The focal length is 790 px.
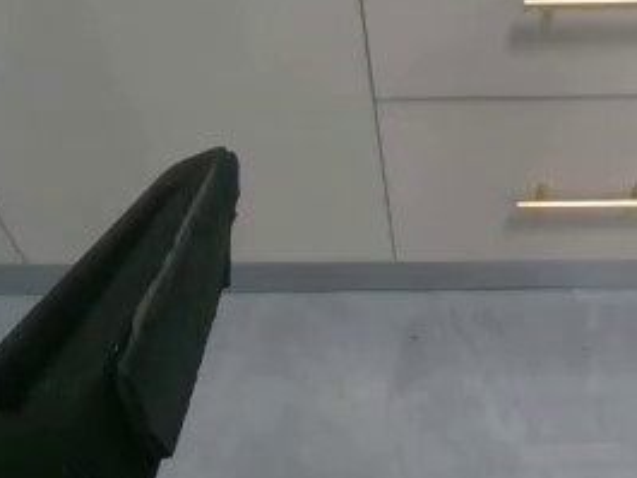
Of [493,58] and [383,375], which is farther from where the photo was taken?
[383,375]

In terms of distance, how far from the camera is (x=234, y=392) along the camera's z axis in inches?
33.43

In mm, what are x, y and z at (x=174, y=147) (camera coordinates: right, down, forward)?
(-125, -83, 746)

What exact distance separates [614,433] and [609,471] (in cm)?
3.9

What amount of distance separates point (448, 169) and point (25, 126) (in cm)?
37.3

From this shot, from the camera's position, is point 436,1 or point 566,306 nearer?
point 436,1

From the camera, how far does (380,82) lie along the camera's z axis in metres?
0.649

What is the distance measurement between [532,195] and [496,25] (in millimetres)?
186

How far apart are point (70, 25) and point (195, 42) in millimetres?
97

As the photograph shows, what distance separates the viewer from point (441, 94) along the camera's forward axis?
646mm

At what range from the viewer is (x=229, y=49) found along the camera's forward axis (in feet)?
2.141

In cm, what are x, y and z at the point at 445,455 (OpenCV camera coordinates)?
(12.4, 21.0, 76.7)

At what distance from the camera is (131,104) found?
713 millimetres

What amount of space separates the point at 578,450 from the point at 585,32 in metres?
0.405

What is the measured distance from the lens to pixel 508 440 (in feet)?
2.504

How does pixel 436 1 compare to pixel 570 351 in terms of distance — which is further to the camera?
pixel 570 351

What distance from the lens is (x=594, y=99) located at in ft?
2.038

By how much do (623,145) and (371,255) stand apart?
0.279 metres

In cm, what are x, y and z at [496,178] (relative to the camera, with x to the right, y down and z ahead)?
(16.1, -5.5, 70.3)

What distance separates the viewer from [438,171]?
708 mm

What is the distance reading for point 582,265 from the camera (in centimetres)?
83.4
